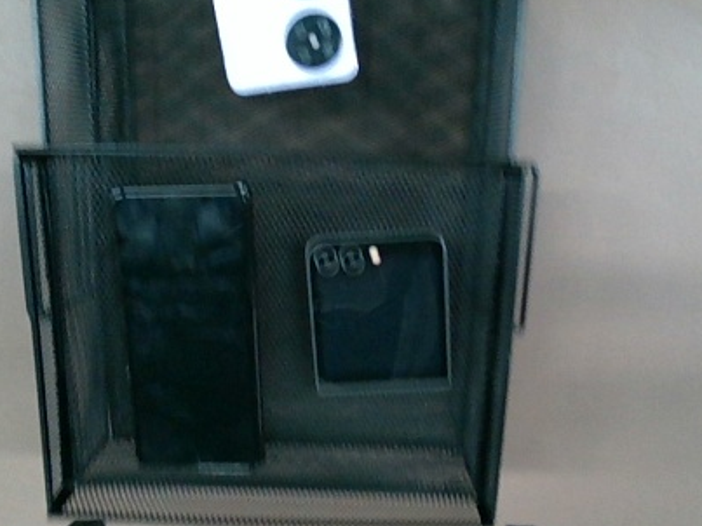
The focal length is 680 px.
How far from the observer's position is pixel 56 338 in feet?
1.198

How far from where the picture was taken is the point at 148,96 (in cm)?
46.7

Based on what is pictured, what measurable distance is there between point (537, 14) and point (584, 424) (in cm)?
30.1

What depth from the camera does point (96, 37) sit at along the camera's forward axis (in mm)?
419

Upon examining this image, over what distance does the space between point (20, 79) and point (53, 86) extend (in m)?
0.135

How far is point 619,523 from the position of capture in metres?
0.526

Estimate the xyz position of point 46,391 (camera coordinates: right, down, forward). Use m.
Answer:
(-0.163, 0.068, 0.356)

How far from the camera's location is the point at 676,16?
461 millimetres

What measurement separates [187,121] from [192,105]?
0.037 feet

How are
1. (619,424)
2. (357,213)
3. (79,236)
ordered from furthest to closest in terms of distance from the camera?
(619,424)
(79,236)
(357,213)

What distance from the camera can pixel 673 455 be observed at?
0.516 meters

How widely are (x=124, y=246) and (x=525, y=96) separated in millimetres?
287

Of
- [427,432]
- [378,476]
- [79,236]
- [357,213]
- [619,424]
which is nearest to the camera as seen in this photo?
[357,213]

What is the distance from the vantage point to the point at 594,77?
1.535 feet

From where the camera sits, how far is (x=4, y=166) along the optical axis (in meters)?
0.477

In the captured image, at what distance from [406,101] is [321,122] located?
0.198 ft

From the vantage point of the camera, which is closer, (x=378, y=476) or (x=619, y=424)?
(x=378, y=476)

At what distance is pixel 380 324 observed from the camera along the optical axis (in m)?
0.352

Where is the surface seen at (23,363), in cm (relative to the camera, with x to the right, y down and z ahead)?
(-24.6, 7.5, 50.2)

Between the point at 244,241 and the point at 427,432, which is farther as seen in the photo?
the point at 427,432

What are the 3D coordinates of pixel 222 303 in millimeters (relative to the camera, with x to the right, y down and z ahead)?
(-68, 22, 353)

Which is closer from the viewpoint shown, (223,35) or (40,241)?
(40,241)

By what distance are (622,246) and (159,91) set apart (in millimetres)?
345
